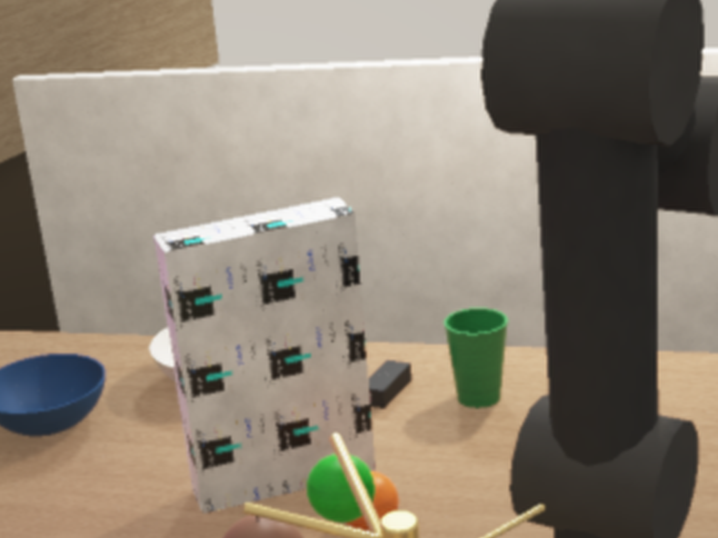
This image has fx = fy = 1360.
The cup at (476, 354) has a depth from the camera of 1.53 m.
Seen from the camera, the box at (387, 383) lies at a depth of 1.58 m.
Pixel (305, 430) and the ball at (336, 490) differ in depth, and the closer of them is the ball at (336, 490).
